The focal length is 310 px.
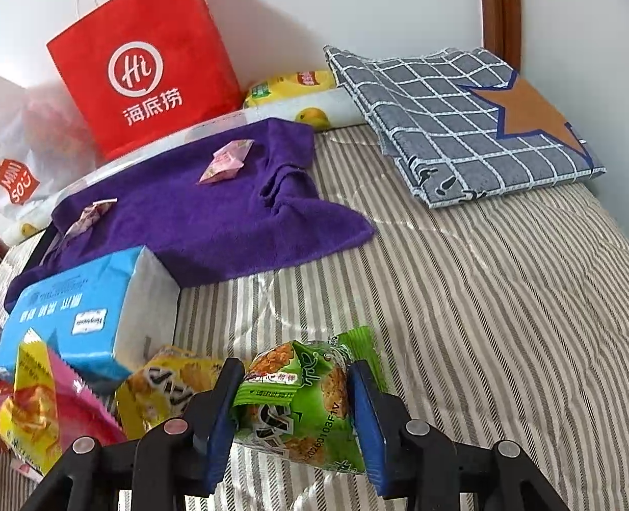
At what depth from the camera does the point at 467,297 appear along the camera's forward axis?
18.4cm

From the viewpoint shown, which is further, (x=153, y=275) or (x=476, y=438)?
(x=153, y=275)

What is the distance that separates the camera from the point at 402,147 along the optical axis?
254 millimetres

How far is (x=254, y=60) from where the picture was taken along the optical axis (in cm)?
43.7

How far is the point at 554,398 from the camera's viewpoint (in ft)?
0.41

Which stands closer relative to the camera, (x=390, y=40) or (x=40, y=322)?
(x=40, y=322)

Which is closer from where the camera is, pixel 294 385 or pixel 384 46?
pixel 294 385

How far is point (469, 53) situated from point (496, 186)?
0.30m

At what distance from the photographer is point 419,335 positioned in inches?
6.80

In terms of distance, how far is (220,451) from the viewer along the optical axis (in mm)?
64

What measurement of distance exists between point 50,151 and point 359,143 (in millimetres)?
462

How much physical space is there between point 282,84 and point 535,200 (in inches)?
14.26

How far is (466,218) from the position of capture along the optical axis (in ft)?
0.76

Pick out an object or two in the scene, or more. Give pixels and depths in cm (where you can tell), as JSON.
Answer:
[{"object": "red paper bag", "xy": [148, 79], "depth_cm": 33.3}, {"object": "white Miniso bag", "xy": [5, 145]}, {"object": "blue tissue pack", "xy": [87, 318], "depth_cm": 14.5}, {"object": "green snack packet", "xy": [304, 400], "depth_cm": 8.2}, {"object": "folded checked cloth", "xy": [464, 125], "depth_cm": 28.7}, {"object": "purple towel", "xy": [209, 211], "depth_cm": 28.7}]

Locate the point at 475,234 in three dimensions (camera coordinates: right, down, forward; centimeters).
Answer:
(12.4, -1.8, 22.0)

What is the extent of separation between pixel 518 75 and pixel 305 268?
414mm

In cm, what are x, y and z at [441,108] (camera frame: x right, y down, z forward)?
(14.5, -17.0, 31.1)

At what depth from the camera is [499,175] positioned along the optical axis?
230mm
